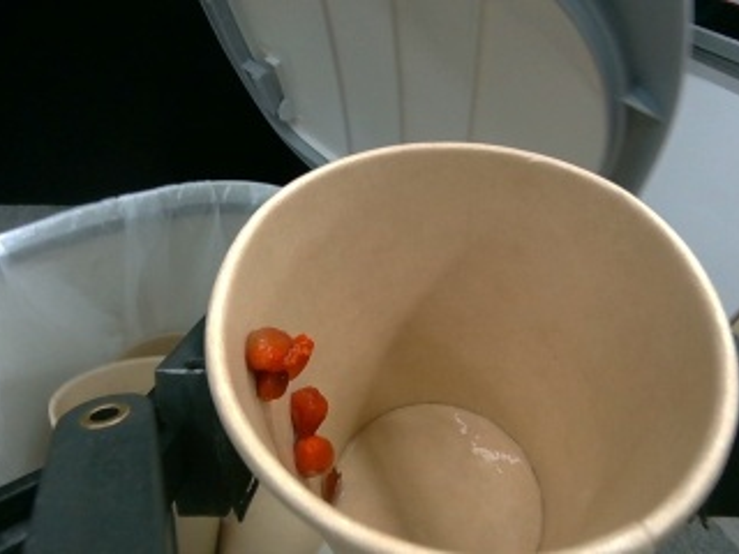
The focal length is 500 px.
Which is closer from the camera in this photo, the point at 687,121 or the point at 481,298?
the point at 481,298

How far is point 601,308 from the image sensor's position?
0.307 ft

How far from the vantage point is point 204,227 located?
0.908 ft

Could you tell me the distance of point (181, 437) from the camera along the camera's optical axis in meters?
0.074

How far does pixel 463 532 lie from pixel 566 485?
29mm

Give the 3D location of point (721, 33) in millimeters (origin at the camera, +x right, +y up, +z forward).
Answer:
(866, 599, 1170)

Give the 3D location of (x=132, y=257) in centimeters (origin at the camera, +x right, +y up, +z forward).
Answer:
(-11.6, 1.0, 25.5)

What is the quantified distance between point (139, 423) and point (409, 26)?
0.151 metres

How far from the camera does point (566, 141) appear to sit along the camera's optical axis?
0.499 feet

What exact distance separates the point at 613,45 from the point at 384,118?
111 mm

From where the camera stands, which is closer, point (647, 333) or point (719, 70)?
point (647, 333)

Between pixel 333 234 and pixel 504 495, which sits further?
pixel 504 495

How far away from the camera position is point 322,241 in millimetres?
97

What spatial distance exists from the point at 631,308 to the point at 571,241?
0.056 feet

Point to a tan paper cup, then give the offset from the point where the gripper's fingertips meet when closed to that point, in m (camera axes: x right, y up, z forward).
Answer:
(467, 347), offset (0.013, -0.014, 0.034)

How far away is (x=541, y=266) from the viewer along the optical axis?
4.24 inches

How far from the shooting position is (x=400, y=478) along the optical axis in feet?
0.463

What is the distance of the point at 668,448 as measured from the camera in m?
0.069
